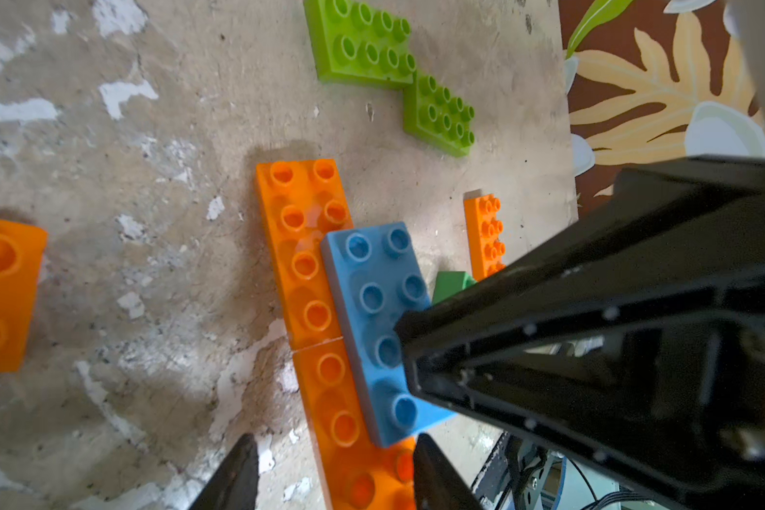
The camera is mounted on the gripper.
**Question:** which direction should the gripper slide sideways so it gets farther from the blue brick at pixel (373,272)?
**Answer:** left

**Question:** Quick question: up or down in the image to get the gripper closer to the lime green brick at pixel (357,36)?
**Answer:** up

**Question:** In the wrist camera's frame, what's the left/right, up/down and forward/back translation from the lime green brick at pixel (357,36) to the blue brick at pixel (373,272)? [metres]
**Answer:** 0.003 to the right / 0.104 down / 0.046 back

